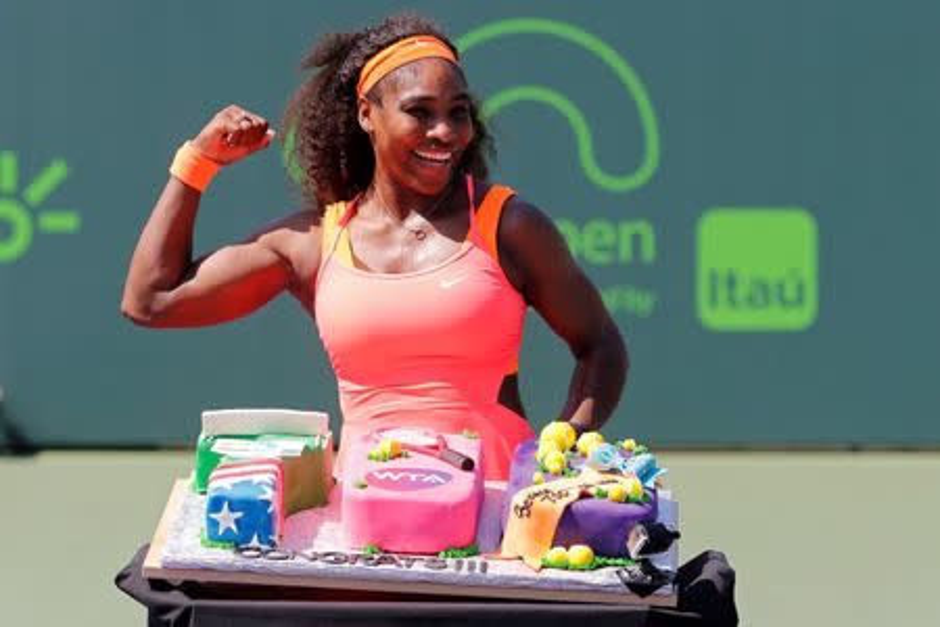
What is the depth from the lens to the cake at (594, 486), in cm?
720.7
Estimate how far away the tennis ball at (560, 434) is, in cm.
759.0
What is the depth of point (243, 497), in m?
7.14
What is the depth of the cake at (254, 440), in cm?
781.6
